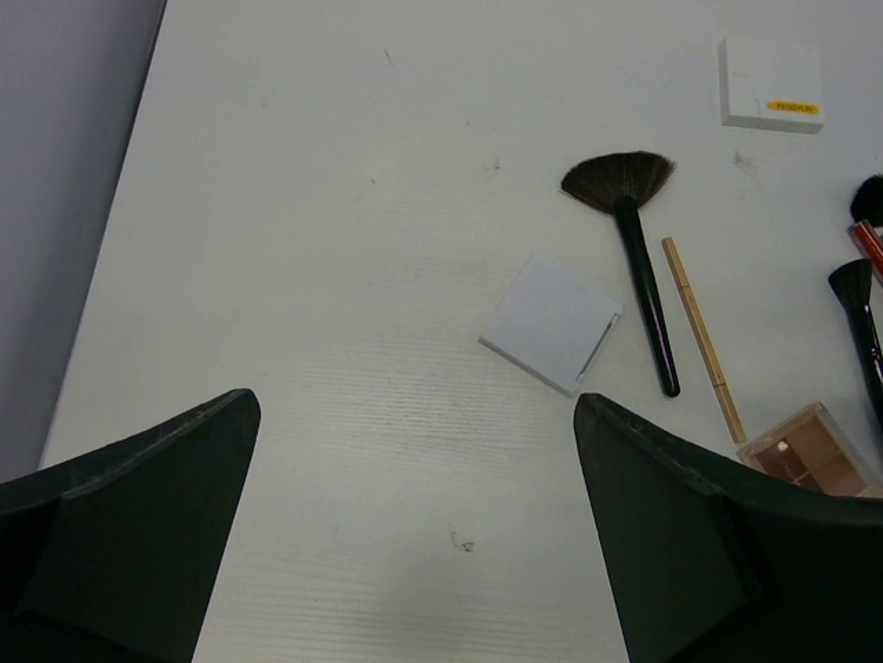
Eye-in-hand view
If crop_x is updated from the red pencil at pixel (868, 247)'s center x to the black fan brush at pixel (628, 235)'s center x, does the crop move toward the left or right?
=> left
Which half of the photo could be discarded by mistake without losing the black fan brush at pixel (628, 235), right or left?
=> left
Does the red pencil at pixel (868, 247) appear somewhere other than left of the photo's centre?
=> yes
